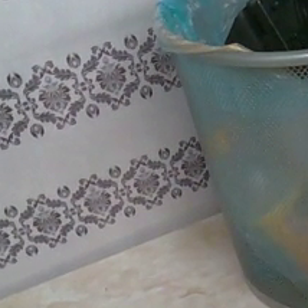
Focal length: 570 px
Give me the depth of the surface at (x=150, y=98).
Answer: It's about 63.2 cm away.
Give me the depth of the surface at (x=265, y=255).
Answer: It's about 49.3 cm away.
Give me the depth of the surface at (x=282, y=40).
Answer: It's about 37.7 cm away.
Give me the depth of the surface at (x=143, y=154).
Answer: It's about 65.7 cm away.
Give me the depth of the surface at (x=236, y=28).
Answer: It's about 40.3 cm away.
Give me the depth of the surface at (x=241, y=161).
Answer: It's about 43.5 cm away.
